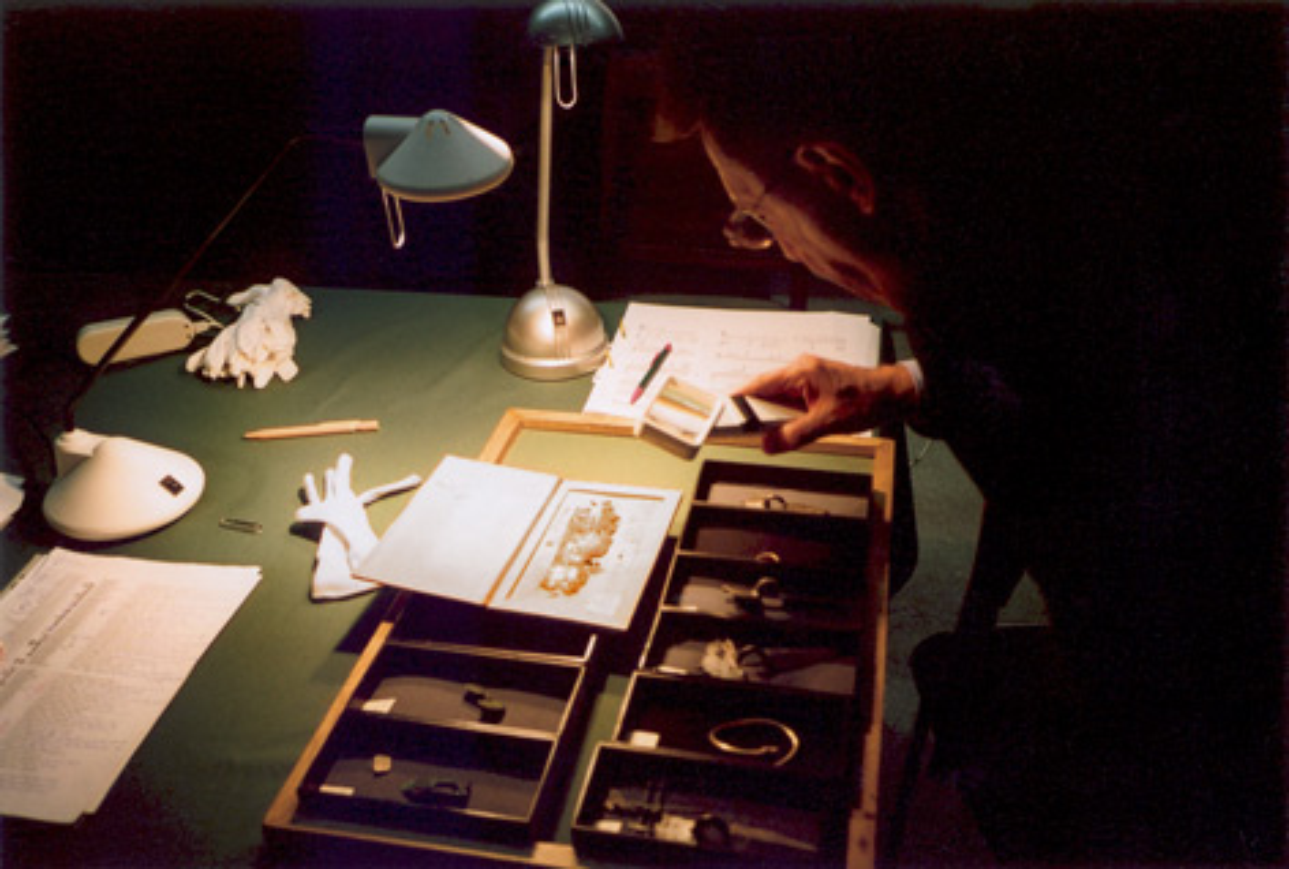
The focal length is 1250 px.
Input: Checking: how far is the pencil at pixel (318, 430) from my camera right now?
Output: Roughly 157.0 centimeters
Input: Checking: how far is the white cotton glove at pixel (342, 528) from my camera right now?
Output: Roughly 136.2 centimeters
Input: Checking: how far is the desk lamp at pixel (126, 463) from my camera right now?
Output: Roughly 141.8 centimeters
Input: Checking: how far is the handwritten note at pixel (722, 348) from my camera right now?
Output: Roughly 171.2 centimeters
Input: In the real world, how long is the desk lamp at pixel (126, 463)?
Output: Roughly 50.3 centimeters
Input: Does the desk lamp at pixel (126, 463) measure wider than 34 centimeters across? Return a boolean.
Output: False
